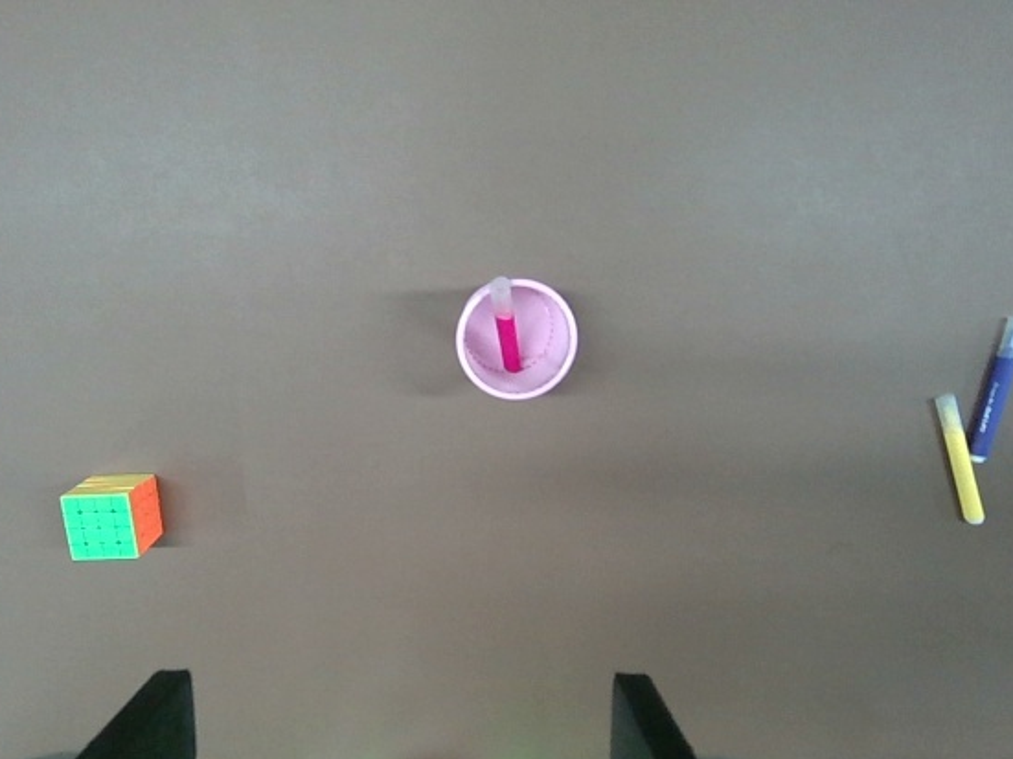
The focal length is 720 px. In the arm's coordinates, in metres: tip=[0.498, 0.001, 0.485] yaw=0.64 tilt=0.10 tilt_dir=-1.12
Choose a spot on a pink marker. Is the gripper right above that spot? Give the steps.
Pink marker: pixel (502, 289)
Spot straight below the gripper: (447, 415)
Offset right in the picture ≈ 0.047 m
Offset up in the picture ≈ 0.110 m
Picture right, in the arm's axes = (cos(yaw), sin(yaw)) = (cos(0.64), sin(0.64)) = (0.802, 0.597)
Picture up, in the arm's axes = (-sin(yaw), cos(yaw)) = (-0.597, 0.802)
Move = offset right · picture right + offset up · picture up = 0.047 · (0.802, 0.597) + 0.110 · (-0.597, 0.802) = (-0.028, 0.116) m
Goal = tip + move = (0.498, 0.001) + (-0.028, 0.116) = (0.470, 0.117) m
Length of the move = √((-0.028)² + 0.116²) = 0.119 m
Lined up (within 0.02 m)? 0.119 ≥ 0.02, so no
